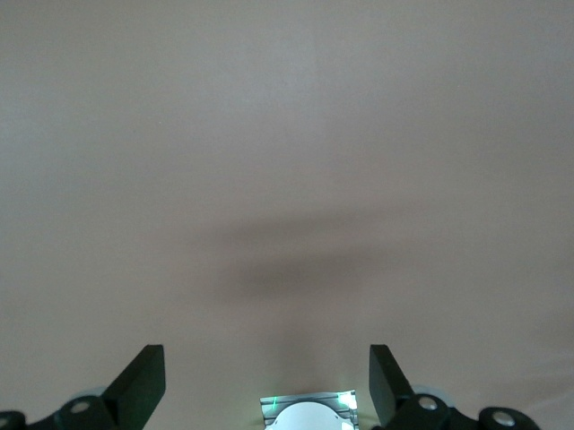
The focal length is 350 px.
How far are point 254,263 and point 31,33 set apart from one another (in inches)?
20.43

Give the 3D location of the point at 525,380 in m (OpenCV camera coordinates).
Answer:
(0.464, 0.319, 0.679)

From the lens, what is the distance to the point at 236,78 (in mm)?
561

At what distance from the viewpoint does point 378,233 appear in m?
0.615

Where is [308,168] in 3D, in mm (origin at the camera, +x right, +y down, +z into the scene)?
(33, -85, 592)

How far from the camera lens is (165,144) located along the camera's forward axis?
0.587 meters

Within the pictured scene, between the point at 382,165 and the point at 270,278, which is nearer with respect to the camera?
the point at 382,165

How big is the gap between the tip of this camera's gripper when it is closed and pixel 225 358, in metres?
0.570

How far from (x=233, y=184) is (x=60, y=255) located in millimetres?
353

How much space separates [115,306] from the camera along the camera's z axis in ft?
2.162

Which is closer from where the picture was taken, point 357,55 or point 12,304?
point 357,55

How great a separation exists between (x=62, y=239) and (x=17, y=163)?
0.491 feet

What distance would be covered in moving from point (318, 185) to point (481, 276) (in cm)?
34.2

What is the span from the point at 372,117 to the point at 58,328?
70.7 centimetres

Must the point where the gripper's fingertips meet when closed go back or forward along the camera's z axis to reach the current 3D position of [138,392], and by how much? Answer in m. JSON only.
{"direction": "back", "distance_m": 0.040}

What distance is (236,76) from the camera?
1.837ft

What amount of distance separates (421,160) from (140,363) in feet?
1.820

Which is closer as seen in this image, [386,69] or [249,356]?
[386,69]

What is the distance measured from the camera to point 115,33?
0.548m

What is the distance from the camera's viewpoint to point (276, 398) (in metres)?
0.700

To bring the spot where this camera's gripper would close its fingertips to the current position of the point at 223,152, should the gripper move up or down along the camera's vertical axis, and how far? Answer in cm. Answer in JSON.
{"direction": "up", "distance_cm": 17.4}

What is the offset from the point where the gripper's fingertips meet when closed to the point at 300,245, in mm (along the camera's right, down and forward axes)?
(30, -16, 459)

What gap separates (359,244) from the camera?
2.038 ft

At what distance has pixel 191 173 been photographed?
0.598m

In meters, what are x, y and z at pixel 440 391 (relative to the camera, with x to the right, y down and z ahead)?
(0.301, 0.343, 0.687)
